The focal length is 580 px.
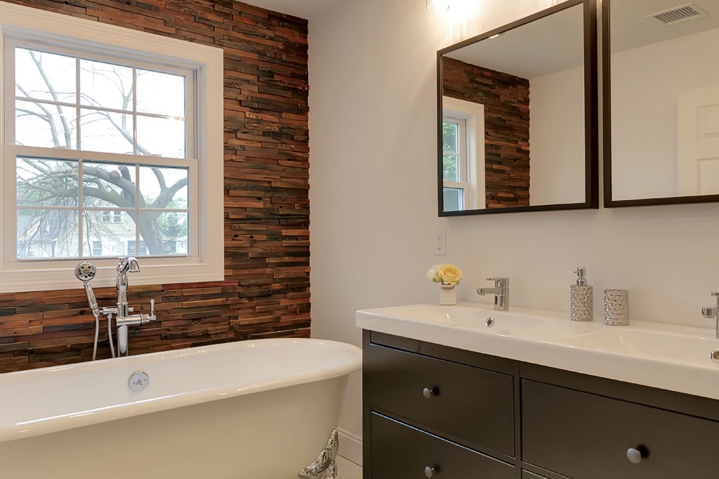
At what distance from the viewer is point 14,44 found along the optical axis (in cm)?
265

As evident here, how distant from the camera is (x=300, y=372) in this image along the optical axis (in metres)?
2.83

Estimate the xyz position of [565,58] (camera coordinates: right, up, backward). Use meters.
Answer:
(0.74, 0.65, -2.04)

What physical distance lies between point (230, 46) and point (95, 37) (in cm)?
69

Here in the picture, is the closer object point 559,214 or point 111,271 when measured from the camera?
point 559,214

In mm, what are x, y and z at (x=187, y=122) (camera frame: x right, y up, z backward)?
(-935, 641, -3183)

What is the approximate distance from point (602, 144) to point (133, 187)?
7.40ft

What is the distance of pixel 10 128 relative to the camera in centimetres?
261

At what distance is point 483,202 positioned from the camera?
2.35 meters

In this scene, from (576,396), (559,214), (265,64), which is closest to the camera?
(576,396)

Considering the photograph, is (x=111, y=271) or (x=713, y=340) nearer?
(x=713, y=340)

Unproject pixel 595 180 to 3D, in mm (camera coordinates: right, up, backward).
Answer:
(811, 205, -1963)

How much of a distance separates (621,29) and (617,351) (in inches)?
42.3

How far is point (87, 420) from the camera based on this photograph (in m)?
1.80

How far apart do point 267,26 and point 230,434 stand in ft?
7.47

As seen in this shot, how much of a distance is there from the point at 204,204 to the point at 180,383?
3.12 feet

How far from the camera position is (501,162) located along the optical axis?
2.28 m

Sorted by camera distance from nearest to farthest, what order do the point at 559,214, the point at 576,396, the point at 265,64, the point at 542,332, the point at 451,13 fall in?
the point at 576,396, the point at 542,332, the point at 559,214, the point at 451,13, the point at 265,64

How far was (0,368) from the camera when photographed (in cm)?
254

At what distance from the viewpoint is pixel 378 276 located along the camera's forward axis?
2975 mm

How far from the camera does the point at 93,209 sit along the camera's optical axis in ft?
9.46

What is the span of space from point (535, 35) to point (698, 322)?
1159mm

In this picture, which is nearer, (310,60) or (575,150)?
(575,150)
